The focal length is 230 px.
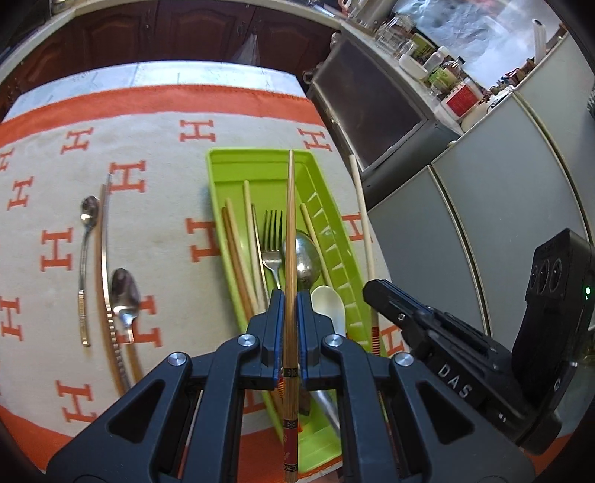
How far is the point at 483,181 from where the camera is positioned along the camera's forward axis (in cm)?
38.0

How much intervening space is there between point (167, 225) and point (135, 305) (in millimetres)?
82

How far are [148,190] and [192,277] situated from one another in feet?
0.34

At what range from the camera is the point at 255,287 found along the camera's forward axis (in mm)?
200

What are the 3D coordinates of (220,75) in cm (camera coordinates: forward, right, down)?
(32.7, -12.9, -28.7)

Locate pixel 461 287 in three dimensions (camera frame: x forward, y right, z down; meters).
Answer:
(0.443, 0.423, 0.135)

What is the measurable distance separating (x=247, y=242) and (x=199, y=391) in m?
0.16

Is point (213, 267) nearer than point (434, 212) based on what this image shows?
Yes

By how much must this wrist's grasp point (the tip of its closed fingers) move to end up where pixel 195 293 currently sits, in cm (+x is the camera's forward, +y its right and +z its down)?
(5.3, -8.4, 1.8)

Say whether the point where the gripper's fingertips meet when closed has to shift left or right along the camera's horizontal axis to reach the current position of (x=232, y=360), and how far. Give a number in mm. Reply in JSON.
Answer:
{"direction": "left", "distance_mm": 20}

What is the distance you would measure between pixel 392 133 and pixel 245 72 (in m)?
0.45

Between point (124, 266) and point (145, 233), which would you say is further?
point (145, 233)

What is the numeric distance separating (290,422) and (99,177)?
27.9 cm

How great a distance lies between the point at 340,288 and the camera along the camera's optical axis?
0.729ft

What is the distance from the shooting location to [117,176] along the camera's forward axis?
0.620 ft

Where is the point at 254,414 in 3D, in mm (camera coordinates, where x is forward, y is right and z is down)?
(155, -34, 162)

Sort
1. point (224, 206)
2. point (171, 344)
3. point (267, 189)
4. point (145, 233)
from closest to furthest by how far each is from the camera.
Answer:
point (171, 344) < point (145, 233) < point (224, 206) < point (267, 189)

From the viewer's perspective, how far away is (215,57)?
2.218 feet

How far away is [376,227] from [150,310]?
686 millimetres

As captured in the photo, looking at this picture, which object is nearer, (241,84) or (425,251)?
(241,84)

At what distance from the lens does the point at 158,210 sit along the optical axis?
198 millimetres

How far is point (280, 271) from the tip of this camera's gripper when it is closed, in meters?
0.09

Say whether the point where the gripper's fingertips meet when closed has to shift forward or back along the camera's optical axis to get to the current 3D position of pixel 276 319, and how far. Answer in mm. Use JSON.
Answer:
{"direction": "back", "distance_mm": 38}

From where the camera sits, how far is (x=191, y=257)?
0.639 ft

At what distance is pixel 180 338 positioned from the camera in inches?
6.38

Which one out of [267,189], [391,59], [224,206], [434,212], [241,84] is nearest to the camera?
[224,206]

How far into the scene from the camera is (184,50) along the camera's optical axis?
0.59m
